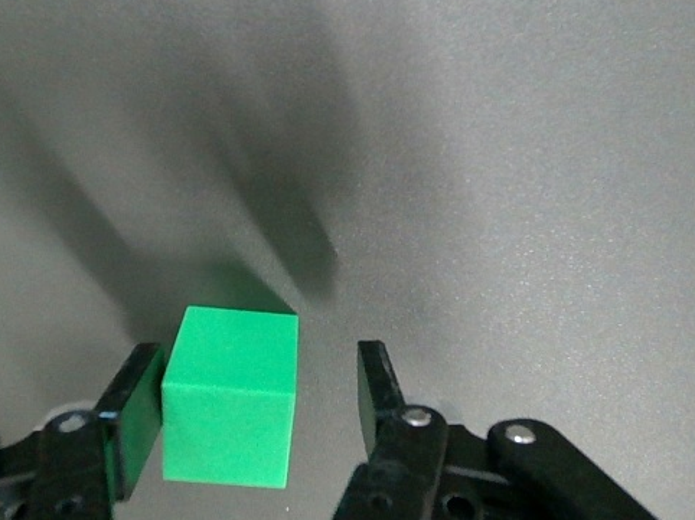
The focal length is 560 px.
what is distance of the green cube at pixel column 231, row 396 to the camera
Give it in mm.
144 millimeters.
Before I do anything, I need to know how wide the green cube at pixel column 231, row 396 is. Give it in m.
It's about 0.034 meters across.
